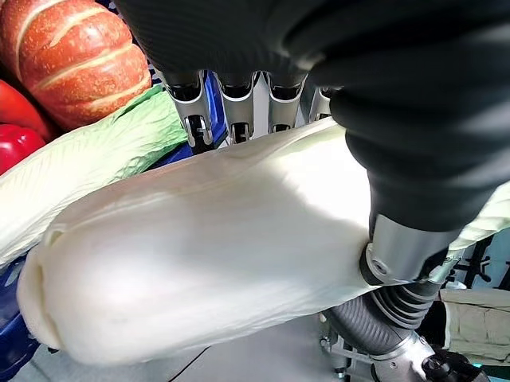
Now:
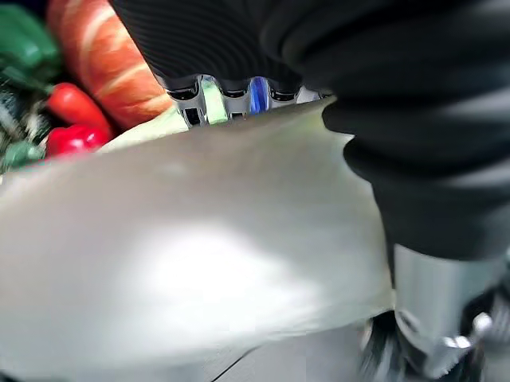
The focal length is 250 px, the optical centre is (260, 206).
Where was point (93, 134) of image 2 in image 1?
[25, 136]
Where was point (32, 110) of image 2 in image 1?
out of view
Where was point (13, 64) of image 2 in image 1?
out of view
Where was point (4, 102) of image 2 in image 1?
out of view
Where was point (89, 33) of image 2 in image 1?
[23, 25]
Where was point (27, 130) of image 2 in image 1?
out of view
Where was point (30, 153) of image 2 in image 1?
out of view
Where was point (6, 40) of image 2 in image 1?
out of view
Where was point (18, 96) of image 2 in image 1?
out of view
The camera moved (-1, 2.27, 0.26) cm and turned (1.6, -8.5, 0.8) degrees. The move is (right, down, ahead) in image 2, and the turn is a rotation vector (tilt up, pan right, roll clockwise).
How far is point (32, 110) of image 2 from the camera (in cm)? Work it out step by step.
Match in image 1: out of view, so can't triangulate
Depth by eye ≈ 29.3 cm
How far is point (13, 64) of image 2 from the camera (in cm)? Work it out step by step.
Match in image 1: out of view, so can't triangulate
Depth by eye ≈ 26.1 cm
